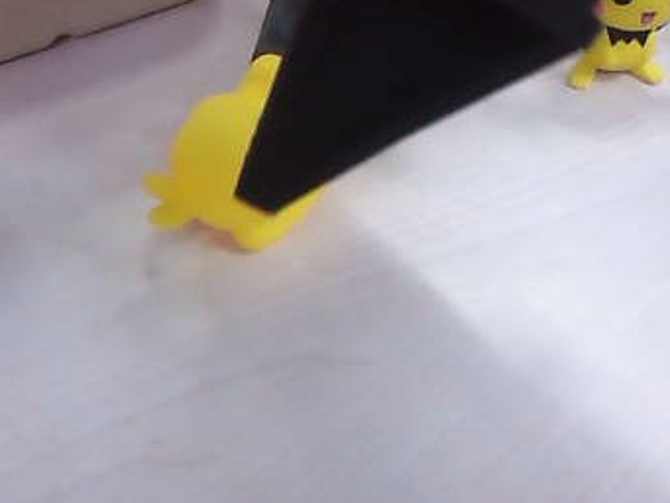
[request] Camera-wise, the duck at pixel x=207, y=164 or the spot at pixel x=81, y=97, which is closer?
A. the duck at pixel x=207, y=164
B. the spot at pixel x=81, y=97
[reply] A
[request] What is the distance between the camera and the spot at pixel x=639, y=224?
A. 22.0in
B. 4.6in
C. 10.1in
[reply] C
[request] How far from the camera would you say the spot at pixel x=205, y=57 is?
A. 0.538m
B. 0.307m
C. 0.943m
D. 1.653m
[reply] B
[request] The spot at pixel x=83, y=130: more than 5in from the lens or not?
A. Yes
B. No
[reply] A
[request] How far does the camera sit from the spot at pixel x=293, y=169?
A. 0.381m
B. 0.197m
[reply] B
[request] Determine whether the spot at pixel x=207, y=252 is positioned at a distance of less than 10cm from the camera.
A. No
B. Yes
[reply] A
